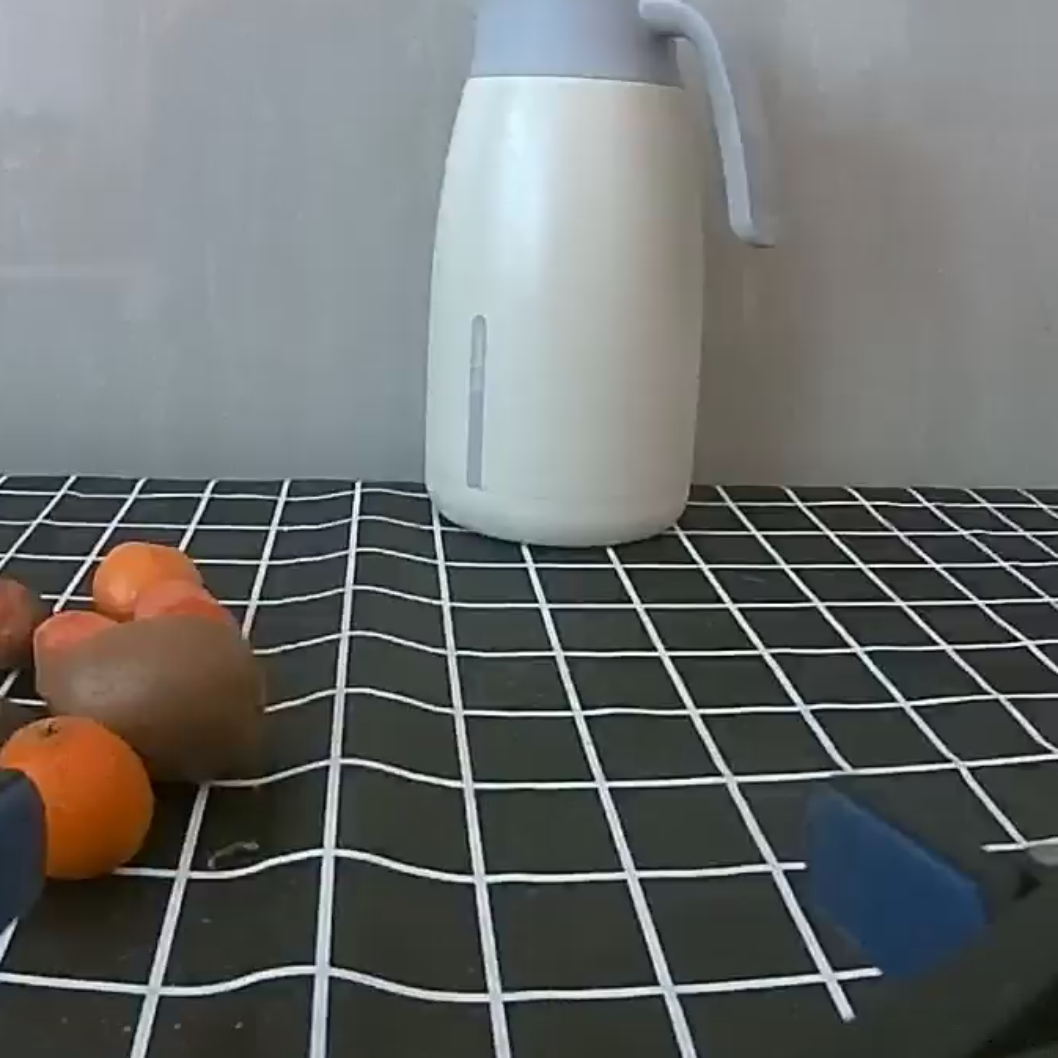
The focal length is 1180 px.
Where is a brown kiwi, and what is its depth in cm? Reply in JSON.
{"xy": [173, 684], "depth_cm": 30.4}
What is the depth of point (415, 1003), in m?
0.232
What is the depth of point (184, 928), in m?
0.254
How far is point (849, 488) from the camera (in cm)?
62.2
